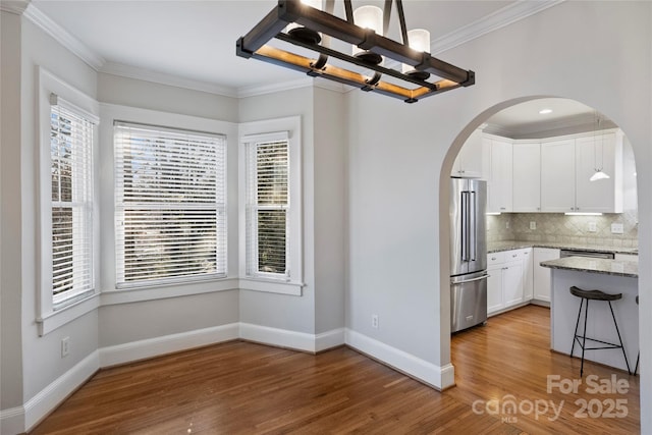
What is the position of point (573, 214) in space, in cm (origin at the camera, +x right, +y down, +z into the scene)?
(375, -5, 546)

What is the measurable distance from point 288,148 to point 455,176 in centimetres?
204

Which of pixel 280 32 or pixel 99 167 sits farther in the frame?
pixel 99 167

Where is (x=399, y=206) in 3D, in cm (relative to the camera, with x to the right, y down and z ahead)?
(67, -10, 326)

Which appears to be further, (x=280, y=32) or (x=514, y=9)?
(x=514, y=9)

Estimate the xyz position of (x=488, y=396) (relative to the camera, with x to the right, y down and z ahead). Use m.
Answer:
(1.26, 1.39, 2.79)

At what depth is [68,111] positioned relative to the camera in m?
2.86

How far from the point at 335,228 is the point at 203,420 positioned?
210 centimetres

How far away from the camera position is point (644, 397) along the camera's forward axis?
73.7 inches

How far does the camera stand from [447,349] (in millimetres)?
2980

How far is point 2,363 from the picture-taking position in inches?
91.5

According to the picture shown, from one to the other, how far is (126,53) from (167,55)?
341 millimetres

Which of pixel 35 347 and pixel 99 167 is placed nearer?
pixel 35 347

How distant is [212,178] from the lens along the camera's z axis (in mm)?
3926

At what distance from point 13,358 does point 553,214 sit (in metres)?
6.66

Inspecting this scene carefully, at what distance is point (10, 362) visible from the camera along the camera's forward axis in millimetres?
2348

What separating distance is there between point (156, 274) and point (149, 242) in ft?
1.08

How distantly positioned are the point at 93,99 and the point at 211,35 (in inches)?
51.4

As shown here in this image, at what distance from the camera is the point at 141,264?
11.7ft

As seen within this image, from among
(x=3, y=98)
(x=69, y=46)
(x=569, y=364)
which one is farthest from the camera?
(x=569, y=364)

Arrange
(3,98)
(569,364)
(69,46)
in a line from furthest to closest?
(569,364)
(69,46)
(3,98)

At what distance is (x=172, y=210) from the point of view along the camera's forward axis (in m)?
3.70

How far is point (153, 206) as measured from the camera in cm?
358
